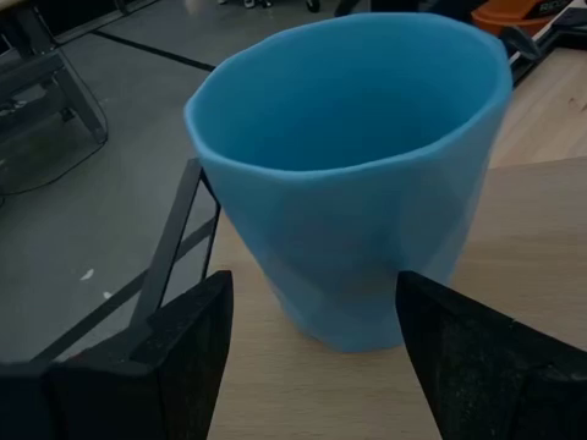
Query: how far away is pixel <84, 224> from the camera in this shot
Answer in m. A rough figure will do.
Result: 1.80
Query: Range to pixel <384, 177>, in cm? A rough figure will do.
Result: 8
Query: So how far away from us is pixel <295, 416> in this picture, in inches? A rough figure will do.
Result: 6
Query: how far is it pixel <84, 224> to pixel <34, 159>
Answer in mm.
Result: 860
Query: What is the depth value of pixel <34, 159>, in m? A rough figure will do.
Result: 2.31
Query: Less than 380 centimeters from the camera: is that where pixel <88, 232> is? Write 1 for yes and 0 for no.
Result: 1
